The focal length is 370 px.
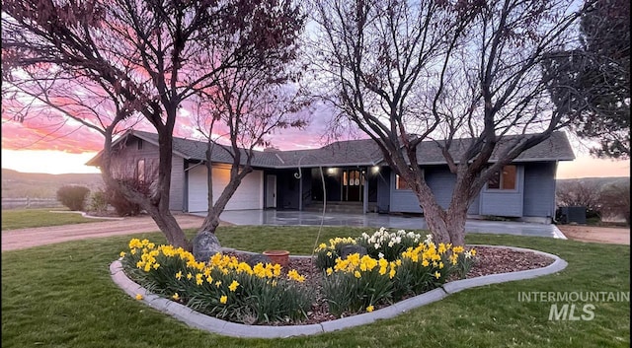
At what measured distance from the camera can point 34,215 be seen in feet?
43.2

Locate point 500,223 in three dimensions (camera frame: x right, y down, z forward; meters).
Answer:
(7.00, 1.88, 13.96)

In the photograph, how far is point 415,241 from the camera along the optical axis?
20.6 feet

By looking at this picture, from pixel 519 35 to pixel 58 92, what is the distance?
20.7 feet

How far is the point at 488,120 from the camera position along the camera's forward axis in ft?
19.0

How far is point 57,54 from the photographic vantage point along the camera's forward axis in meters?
3.96

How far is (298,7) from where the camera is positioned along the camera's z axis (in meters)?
5.28

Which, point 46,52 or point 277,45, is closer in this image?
point 46,52

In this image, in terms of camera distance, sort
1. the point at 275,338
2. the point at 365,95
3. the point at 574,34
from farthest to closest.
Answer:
1. the point at 365,95
2. the point at 574,34
3. the point at 275,338

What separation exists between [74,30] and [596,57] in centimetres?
573

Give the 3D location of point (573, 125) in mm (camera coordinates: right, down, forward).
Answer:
(3842, -723, 5484)

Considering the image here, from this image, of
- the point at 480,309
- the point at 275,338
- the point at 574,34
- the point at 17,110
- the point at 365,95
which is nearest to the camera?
the point at 17,110

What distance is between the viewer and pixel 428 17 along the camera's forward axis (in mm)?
6215

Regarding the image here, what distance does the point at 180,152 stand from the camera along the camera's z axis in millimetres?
16078

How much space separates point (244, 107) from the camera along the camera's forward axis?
8.09 m

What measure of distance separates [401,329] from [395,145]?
152 inches

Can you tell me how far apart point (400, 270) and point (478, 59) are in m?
4.58

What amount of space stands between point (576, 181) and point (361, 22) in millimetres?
4564

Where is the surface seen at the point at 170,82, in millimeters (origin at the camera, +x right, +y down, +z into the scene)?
(-2132, -1344, 5375)

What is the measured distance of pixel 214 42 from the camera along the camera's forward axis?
531 centimetres

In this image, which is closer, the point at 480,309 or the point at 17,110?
the point at 17,110

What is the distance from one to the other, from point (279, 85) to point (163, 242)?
4577 mm

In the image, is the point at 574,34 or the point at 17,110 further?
the point at 574,34
